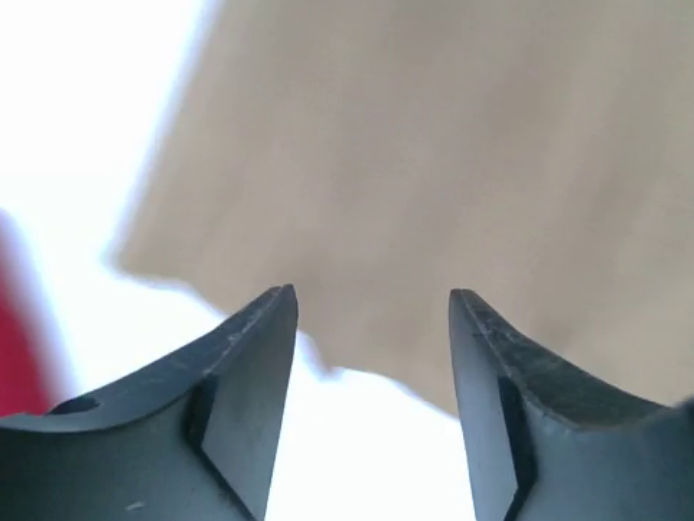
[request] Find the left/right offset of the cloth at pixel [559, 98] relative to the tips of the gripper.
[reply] 82mm to the right
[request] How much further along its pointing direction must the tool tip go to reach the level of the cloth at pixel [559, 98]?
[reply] 128mm
